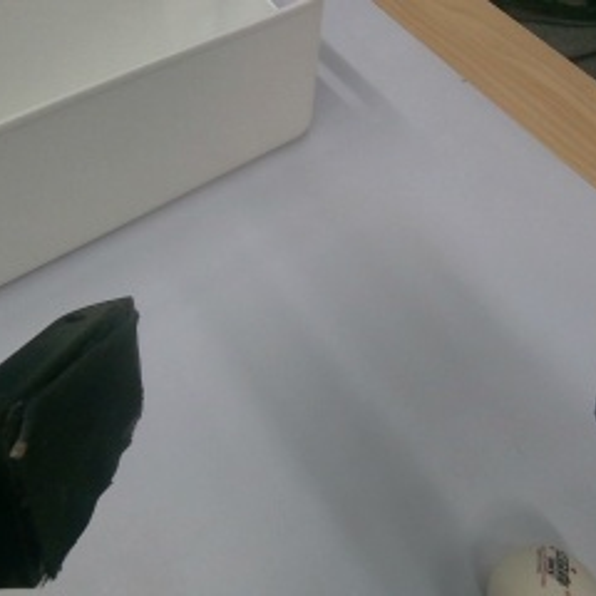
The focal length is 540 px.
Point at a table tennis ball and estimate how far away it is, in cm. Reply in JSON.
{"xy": [537, 572], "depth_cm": 19.0}
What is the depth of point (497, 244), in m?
0.296
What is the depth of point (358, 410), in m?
0.252
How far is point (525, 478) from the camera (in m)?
0.239
